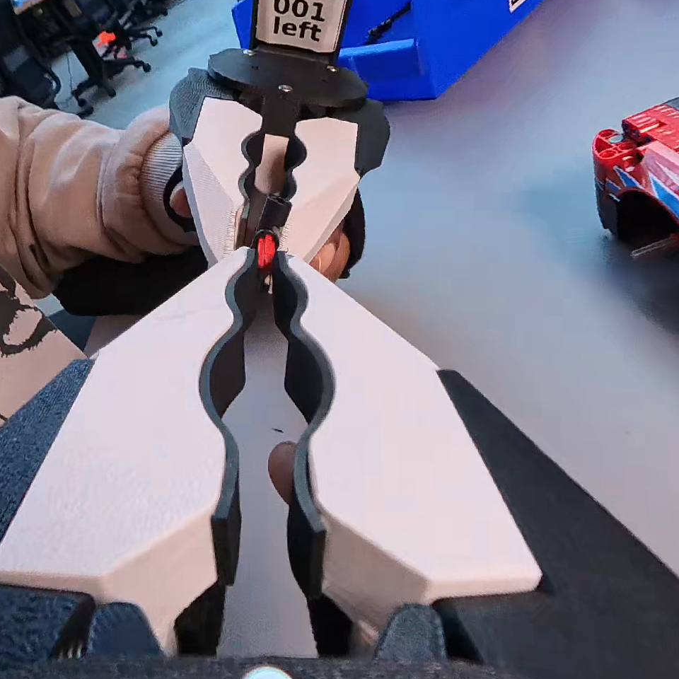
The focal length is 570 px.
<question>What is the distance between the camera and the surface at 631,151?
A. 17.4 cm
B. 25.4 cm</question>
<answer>B</answer>
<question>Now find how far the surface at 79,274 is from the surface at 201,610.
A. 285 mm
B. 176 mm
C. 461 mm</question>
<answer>A</answer>
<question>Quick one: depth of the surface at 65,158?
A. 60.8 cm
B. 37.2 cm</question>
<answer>B</answer>
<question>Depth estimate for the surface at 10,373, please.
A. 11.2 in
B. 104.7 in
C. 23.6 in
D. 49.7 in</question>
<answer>A</answer>
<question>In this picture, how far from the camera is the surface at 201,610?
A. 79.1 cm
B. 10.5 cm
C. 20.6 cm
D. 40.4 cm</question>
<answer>C</answer>
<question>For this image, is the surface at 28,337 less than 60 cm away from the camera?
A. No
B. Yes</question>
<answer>B</answer>
